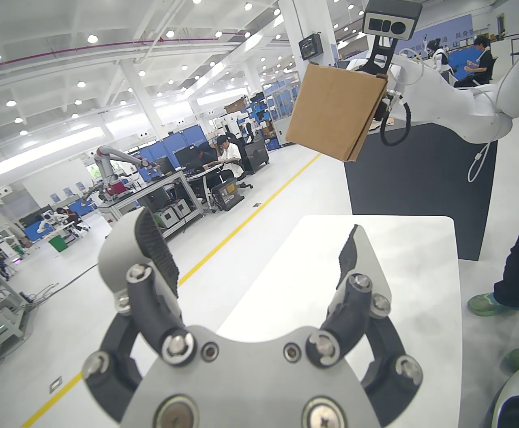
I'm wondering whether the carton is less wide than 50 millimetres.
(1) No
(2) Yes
1
